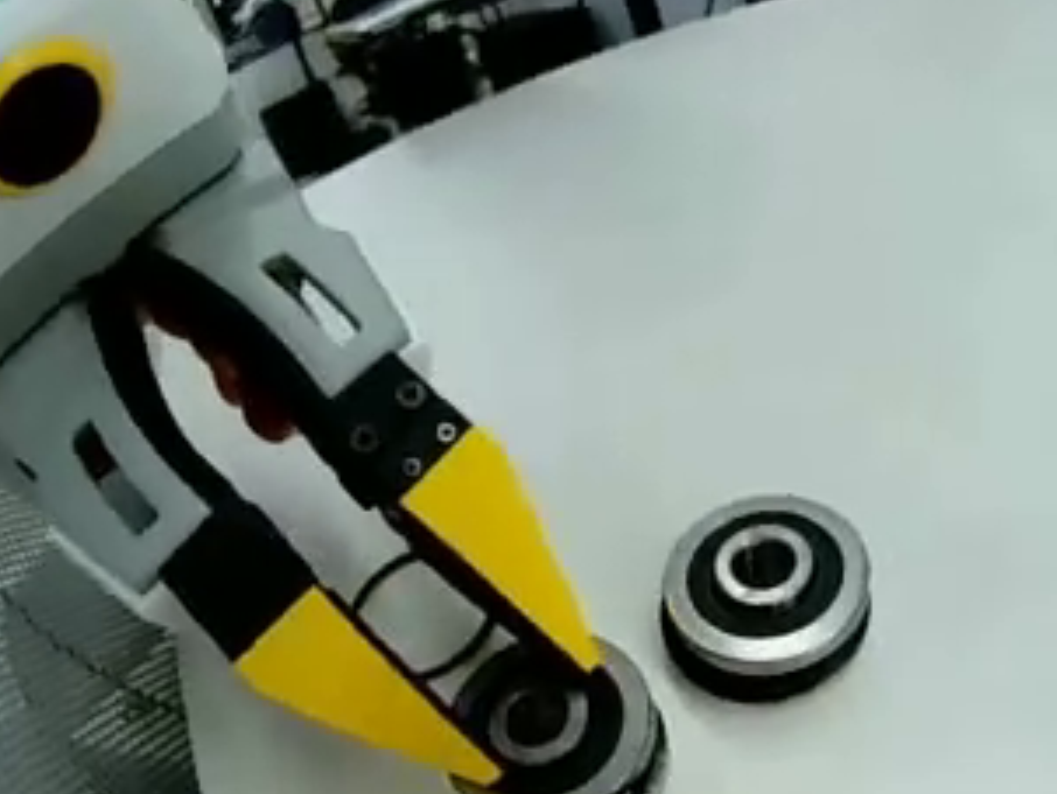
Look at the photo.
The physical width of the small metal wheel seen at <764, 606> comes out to 4.1 cm.
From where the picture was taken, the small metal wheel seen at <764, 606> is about 13.9 cm away.
